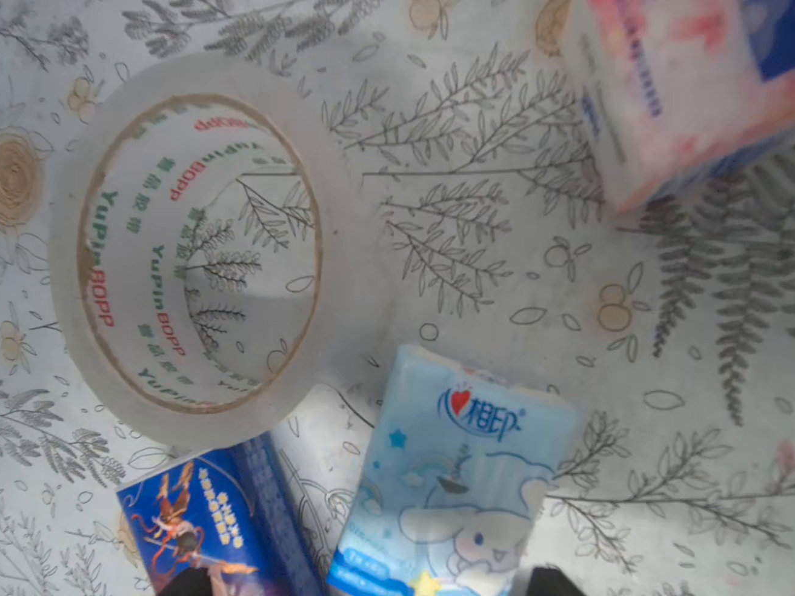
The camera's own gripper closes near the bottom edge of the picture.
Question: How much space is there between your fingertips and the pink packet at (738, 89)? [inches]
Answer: About 5.2 in from the pink packet at (738, 89).

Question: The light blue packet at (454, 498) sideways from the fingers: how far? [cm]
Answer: 2.2 cm to the right, roughly.

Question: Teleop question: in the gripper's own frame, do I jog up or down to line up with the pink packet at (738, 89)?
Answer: Shift up.

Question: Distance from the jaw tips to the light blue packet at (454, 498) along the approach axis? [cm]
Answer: 2.1 cm in the pointing direction.

